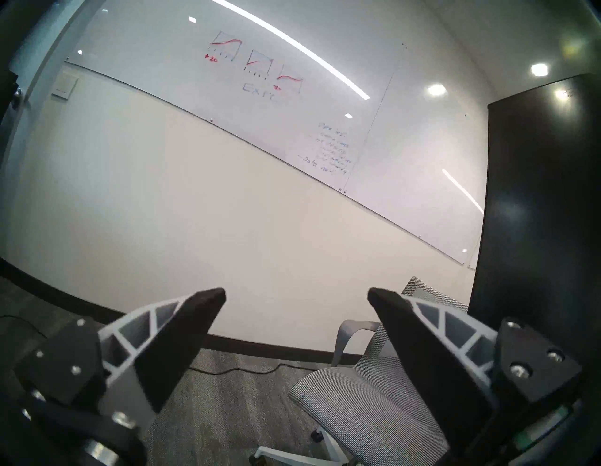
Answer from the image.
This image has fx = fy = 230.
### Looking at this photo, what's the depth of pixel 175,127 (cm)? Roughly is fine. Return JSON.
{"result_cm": 107}

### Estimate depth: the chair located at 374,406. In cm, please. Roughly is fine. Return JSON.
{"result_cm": 71}

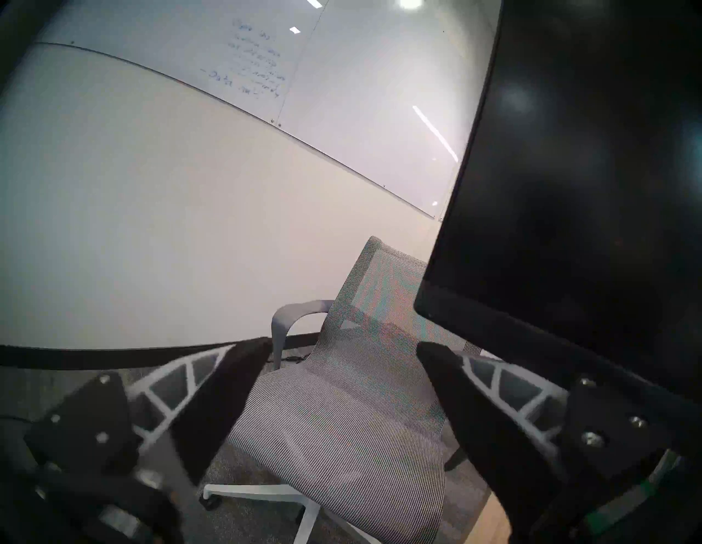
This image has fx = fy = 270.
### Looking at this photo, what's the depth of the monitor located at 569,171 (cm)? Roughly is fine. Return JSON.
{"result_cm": 8}

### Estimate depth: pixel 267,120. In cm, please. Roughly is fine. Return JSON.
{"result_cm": 111}

